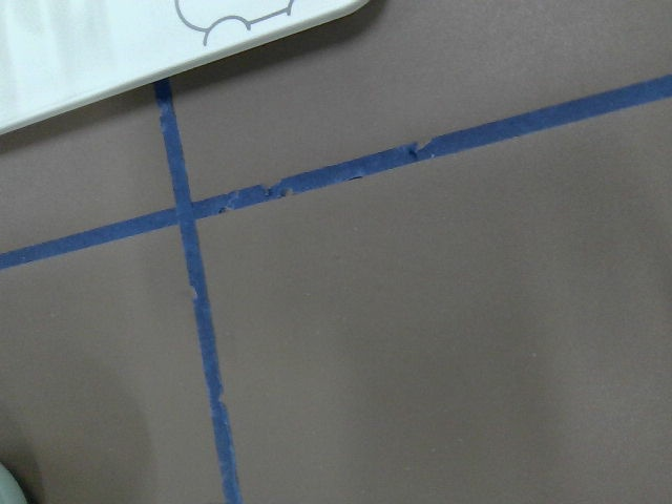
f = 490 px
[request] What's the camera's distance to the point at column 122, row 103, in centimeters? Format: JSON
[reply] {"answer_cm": 28.6}
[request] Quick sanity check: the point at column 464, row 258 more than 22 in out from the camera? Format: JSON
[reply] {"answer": false}
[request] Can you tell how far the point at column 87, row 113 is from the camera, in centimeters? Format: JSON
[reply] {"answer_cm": 29.2}
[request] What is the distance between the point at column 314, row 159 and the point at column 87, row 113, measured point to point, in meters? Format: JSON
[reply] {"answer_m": 0.147}
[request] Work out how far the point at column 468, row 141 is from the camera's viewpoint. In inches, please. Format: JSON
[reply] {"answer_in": 9.3}
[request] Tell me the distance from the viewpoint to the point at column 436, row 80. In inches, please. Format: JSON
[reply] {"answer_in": 9.5}
